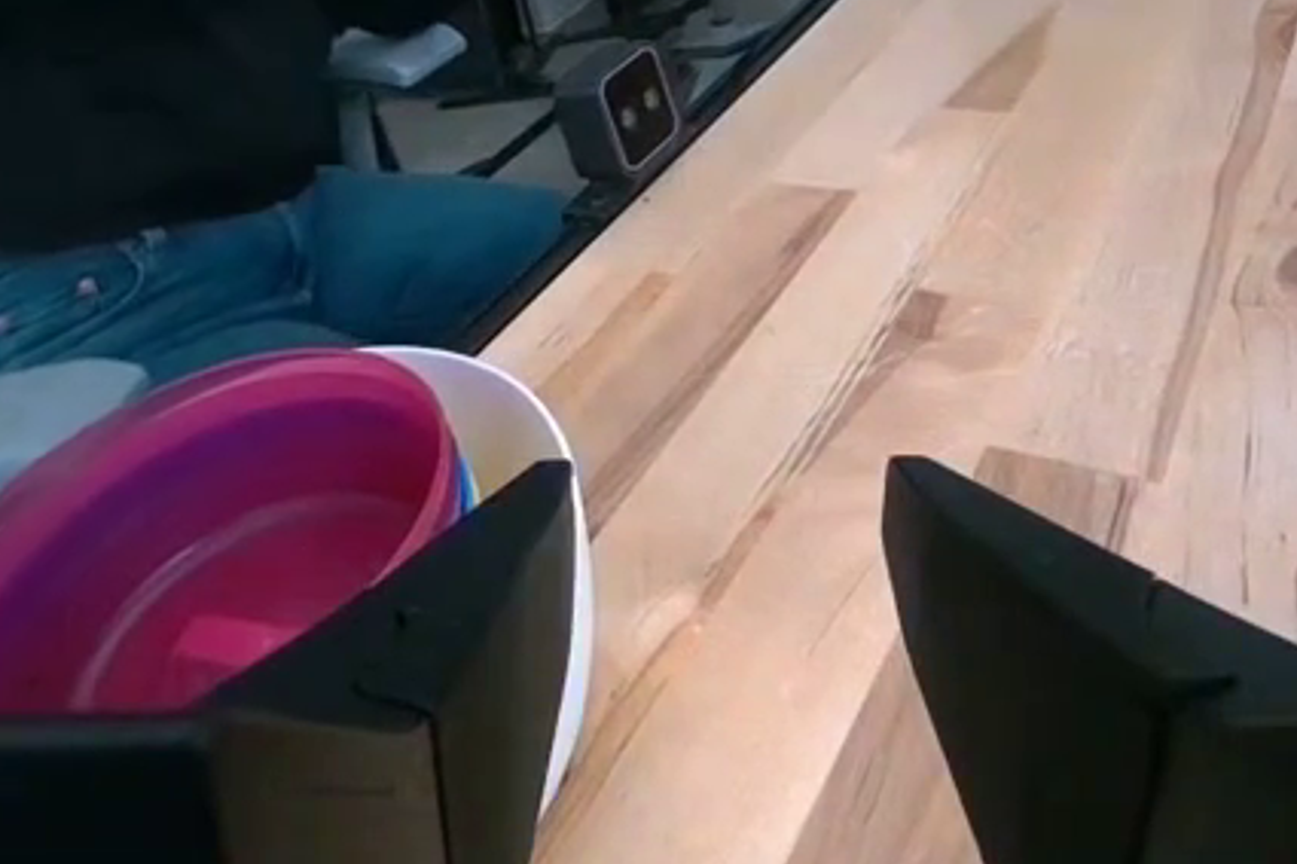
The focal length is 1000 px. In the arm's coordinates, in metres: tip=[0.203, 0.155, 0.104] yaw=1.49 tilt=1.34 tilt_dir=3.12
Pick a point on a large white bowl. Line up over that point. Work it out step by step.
Large white bowl: pixel (505, 428)
Where the gripper would land: below the image
Error right in the image ≈ -0.067 m
Error up in the image ≈ 0.115 m
Image right, in the arm's axes = (cos(yaw), sin(yaw)) = (cos(1.49), sin(1.49)) = (0.081, 0.997)
Image up, in the arm's axes = (-sin(yaw), cos(yaw)) = (-0.997, 0.081)
Move = error right × image right + error up × image up = -0.067 × (0.081, 0.997) + 0.115 × (-0.997, 0.081) = (-0.120, -0.057) m
Goal = tip + move = (0.203, 0.155) + (-0.120, -0.057) = (0.083, 0.098) m
Length of the move = √((-0.120)² + (-0.057)²) = 0.133 m
Already lined up (within 0.02 m)? 0.133 ≥ 0.02, so no
